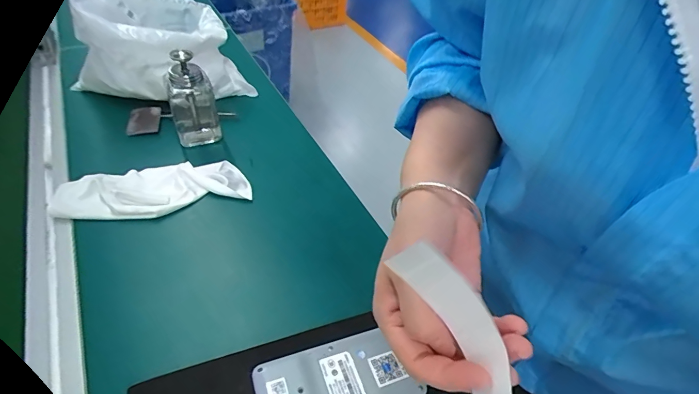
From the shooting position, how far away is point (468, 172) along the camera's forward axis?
0.313 metres

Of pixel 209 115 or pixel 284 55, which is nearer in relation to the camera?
pixel 209 115

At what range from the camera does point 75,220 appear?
418 mm

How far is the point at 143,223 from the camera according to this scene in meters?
0.437

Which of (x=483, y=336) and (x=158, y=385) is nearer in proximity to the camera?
(x=483, y=336)

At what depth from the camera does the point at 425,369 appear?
0.232m

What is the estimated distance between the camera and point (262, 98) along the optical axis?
62.7 centimetres

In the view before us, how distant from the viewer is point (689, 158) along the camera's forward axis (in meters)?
0.153

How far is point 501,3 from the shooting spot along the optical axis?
0.210 m

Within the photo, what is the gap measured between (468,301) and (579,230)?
2.65 inches

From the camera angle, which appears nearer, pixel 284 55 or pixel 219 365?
pixel 219 365

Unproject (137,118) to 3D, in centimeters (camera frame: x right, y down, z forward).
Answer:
(-27.4, -10.1, 52.9)

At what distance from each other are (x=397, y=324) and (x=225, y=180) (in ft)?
0.973

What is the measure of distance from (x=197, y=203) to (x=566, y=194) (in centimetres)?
37.7

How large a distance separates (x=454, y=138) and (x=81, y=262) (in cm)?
40.2

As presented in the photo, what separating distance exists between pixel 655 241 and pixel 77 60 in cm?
80.5

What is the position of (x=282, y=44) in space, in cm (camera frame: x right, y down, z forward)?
(-21.7, -49.3, 133.3)

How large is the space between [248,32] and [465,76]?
1.069m

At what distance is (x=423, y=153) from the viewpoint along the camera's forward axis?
312 mm

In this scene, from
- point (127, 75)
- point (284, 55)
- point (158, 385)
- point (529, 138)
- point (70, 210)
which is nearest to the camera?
point (529, 138)

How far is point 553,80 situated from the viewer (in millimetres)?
199

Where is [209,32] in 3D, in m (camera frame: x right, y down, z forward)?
(-0.194, -0.228, 0.569)

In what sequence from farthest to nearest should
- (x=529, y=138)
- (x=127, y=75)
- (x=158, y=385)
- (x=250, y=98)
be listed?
1. (x=250, y=98)
2. (x=127, y=75)
3. (x=158, y=385)
4. (x=529, y=138)
